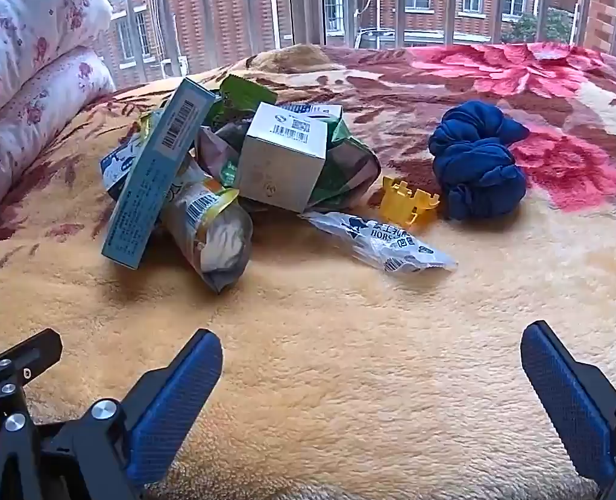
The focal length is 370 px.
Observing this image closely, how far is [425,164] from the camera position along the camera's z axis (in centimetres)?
36.0

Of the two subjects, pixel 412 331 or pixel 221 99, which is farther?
pixel 221 99

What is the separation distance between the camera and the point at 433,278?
0.24 m

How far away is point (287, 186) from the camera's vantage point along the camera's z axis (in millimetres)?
289

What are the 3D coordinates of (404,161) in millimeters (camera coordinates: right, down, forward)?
(98, -91, 365)

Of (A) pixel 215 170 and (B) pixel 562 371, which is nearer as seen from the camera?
(B) pixel 562 371

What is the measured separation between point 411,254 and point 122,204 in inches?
8.09

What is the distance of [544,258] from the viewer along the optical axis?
0.24 m

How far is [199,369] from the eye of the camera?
10.1cm

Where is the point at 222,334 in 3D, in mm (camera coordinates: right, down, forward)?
(-53, 51, 218)

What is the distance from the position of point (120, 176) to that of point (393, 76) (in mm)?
435

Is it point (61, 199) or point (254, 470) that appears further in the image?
point (61, 199)

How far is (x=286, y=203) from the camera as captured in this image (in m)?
0.30

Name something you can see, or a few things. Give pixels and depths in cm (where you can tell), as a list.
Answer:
- white box (284, 158): 27.1 cm
- clear wrapper (384, 246)
- snack bag (215, 231): 22.3 cm

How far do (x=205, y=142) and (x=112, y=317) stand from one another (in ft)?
0.53

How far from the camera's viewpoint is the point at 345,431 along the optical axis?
165mm

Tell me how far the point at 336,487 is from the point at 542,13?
0.91 meters

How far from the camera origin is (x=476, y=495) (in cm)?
13.2
